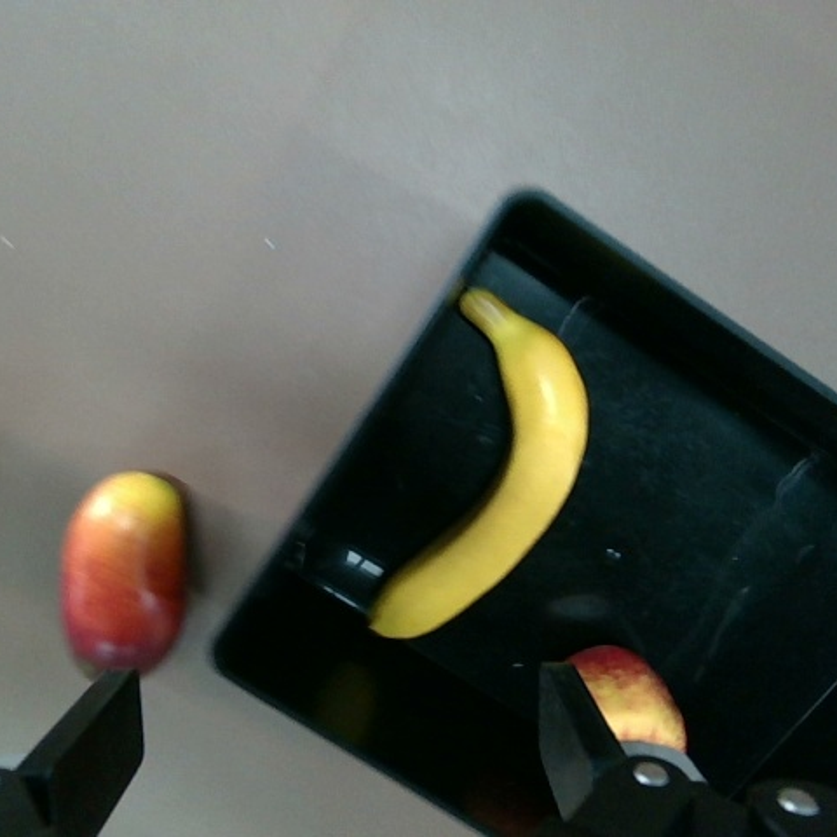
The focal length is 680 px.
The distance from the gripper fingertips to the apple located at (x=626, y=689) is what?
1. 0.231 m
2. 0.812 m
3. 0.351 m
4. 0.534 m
1
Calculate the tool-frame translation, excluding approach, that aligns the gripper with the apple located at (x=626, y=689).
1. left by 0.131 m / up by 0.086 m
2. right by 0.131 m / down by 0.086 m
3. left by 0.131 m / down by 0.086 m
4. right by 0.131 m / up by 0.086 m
2
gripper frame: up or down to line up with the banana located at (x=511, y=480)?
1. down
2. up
2
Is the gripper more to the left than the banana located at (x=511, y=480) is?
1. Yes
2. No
1
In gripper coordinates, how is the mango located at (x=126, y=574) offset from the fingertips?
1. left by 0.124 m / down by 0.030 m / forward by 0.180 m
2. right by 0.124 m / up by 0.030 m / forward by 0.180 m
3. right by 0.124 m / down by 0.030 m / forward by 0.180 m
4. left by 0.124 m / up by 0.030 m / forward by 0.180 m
1
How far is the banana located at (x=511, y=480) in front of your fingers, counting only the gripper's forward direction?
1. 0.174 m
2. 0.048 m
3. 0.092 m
1
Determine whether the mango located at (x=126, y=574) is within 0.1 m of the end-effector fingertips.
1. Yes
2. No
2
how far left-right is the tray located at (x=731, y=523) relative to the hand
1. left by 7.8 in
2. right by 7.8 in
2
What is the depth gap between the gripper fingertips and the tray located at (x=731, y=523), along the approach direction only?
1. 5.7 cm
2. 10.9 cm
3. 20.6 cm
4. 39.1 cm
3
